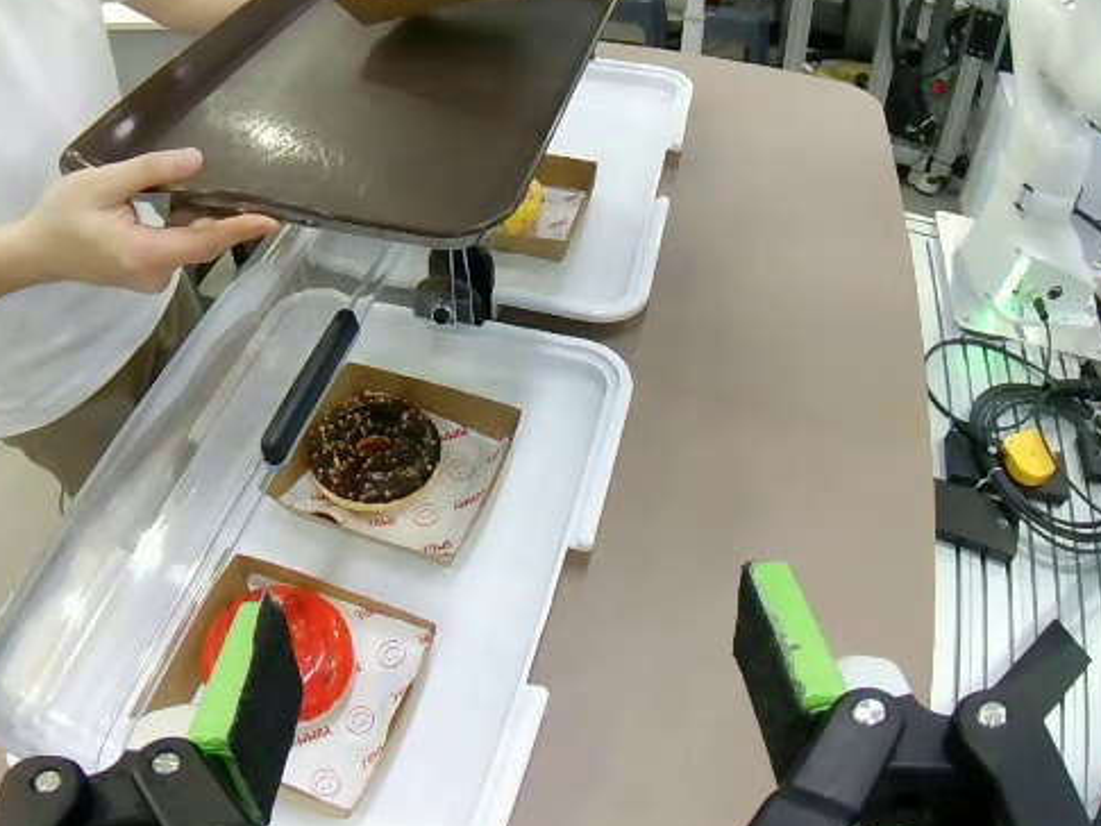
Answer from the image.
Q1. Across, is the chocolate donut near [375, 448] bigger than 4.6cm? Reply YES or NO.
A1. YES

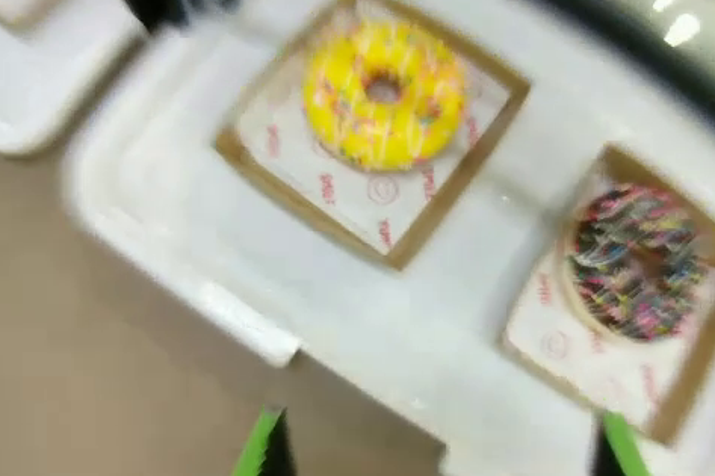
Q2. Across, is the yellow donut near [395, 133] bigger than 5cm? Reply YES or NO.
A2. YES

